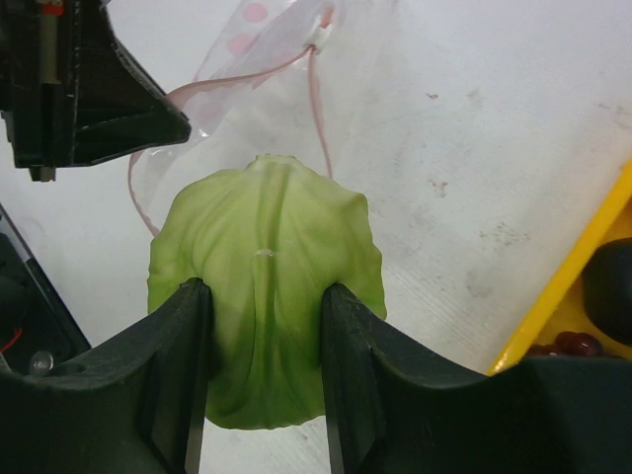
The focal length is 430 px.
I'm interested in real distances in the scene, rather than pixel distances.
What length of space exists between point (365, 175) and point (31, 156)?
0.295m

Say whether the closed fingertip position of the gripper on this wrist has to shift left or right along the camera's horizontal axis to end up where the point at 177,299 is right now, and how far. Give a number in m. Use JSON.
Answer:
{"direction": "left", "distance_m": 0.021}

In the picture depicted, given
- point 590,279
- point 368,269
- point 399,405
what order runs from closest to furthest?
point 399,405 → point 368,269 → point 590,279

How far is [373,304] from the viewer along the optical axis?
0.502ft

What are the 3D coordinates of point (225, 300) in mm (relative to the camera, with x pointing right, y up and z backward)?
(-27, -19, -127)

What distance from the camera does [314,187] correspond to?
0.145 metres

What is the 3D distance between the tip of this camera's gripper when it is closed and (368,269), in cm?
3.6

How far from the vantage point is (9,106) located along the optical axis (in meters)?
0.167

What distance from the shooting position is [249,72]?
0.482 m

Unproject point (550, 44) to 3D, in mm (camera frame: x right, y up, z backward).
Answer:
(218, 180, -419)

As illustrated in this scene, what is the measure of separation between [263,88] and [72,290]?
0.307 metres

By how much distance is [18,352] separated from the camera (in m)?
0.428

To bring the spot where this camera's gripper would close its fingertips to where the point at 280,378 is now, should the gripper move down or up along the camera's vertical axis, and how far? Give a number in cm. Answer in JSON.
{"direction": "down", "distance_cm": 2.6}

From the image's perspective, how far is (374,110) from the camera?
1.427 feet

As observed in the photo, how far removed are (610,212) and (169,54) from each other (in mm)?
483

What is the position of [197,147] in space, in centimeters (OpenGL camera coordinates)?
(-13.2, 9.9, -46.7)

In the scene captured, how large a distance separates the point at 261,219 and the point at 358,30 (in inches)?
15.94

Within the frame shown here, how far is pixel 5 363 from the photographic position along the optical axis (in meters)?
0.428

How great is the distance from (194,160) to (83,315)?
0.205m

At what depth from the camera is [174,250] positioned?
141mm

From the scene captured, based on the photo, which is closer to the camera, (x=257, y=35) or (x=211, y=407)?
(x=211, y=407)

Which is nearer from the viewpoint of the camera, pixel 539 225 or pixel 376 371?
pixel 376 371

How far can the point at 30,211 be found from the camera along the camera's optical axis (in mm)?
491

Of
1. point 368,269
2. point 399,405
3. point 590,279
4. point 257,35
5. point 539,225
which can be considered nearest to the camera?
point 399,405

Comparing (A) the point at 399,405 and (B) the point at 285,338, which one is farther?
(B) the point at 285,338

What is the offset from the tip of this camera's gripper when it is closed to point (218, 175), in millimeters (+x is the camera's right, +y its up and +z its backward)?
(-18, 40, -3)

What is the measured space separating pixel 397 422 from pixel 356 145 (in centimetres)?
38.1
